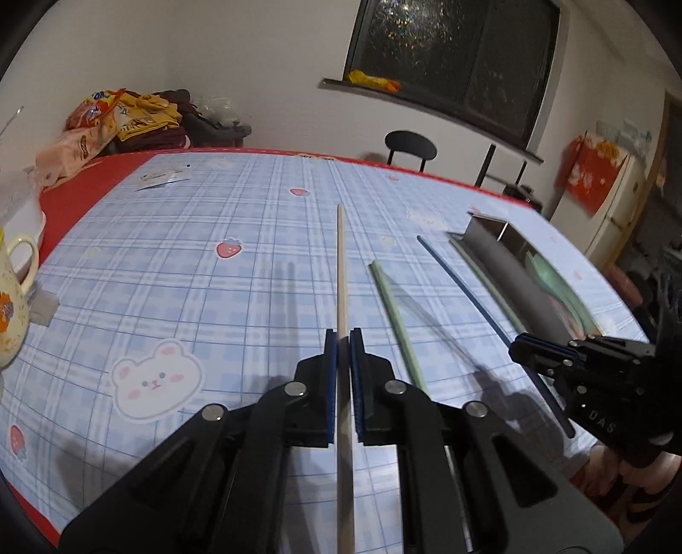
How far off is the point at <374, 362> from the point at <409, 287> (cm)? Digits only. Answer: 15.7
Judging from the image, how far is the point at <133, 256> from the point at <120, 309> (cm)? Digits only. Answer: 6.8
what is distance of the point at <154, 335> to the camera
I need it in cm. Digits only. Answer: 14.5
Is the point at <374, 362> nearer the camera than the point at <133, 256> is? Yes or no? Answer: yes
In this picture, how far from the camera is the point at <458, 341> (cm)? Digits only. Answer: 19.9
